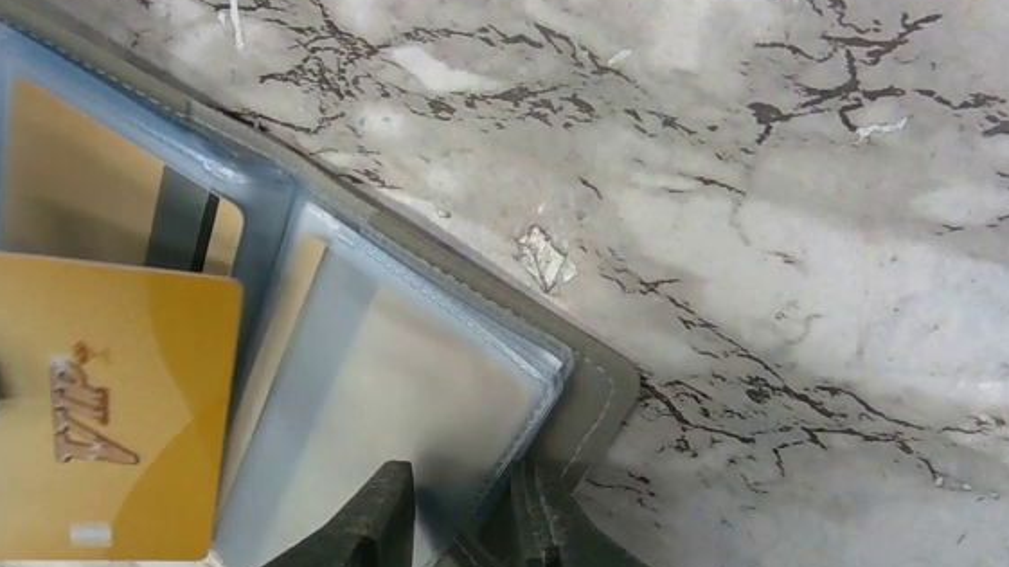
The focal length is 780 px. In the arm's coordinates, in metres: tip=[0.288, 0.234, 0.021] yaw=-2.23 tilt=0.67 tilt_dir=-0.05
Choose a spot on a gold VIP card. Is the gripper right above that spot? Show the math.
Gold VIP card: at (74, 483)
Where the gripper would land: (475, 469)
Error right in the picture ≈ -0.081 m
Error up in the picture ≈ -0.007 m
Picture right, in the arm's axes = (cos(yaw), sin(yaw)) = (cos(-2.23), sin(-2.23)) = (-0.612, -0.790)
Picture up, in the arm's axes = (-sin(yaw), cos(yaw)) = (0.790, -0.612)
Move = error right × picture right + error up × picture up = -0.081 × (-0.612, -0.790) + (-0.007) × (0.790, -0.612) = (0.044, 0.068) m
New position = tip + move = (0.288, 0.234) + (0.044, 0.068) = (0.332, 0.302) m
Distance to move = √(0.044² + 0.068²) = 0.081 m
Lined up (within 0.02 m)? 0.081 ≥ 0.02, so no
